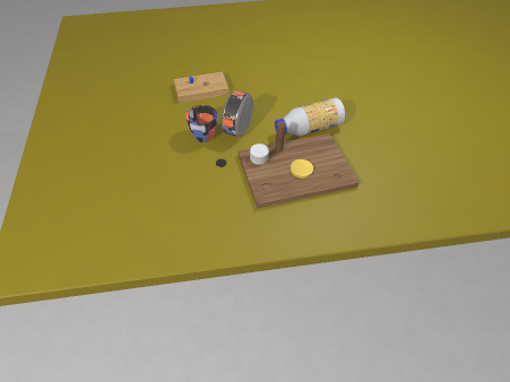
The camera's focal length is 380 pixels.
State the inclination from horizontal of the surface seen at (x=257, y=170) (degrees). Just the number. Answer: 1
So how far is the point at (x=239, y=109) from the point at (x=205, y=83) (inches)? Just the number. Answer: 7.7
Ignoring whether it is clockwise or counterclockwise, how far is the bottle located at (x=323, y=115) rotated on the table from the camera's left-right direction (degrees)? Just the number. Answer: 22
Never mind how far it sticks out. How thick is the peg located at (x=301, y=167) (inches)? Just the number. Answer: 1.6
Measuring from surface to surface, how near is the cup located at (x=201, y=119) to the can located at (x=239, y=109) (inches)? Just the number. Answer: 0.4
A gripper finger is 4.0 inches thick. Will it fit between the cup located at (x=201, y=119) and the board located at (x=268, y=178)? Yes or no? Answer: No
